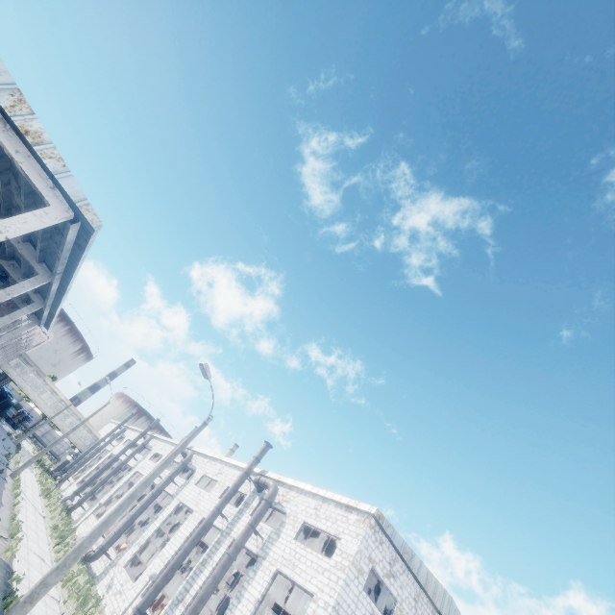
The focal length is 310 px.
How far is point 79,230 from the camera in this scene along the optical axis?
928 centimetres

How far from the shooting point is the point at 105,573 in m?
22.8

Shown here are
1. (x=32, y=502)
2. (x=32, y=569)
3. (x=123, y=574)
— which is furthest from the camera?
(x=32, y=502)

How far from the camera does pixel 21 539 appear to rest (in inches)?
646

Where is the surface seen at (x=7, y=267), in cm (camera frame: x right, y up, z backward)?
(-1680, 223, -1720)

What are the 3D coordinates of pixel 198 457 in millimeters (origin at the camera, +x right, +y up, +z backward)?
(-10807, -14901, -30469)

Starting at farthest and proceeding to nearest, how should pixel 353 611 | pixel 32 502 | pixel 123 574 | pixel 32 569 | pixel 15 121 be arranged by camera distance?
pixel 32 502 → pixel 123 574 → pixel 32 569 → pixel 353 611 → pixel 15 121

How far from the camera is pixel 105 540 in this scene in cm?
2652

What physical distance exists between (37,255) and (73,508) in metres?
34.2

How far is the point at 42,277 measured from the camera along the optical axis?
44.2ft

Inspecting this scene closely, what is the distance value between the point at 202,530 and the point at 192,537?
24.5 inches

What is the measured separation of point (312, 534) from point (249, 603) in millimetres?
9980

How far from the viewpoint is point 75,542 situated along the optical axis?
26109 mm

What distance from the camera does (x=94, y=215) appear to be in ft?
28.5

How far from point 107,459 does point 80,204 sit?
5011 centimetres

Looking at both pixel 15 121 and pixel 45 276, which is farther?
pixel 45 276

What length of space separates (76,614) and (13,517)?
25.3ft

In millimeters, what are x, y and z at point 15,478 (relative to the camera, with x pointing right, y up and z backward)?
(-26038, -15228, -27453)

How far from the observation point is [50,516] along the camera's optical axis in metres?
27.4

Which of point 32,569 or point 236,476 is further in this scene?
point 236,476

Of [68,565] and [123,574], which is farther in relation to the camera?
[123,574]

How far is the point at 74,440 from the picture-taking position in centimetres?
5275

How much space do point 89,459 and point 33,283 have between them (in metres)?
44.4
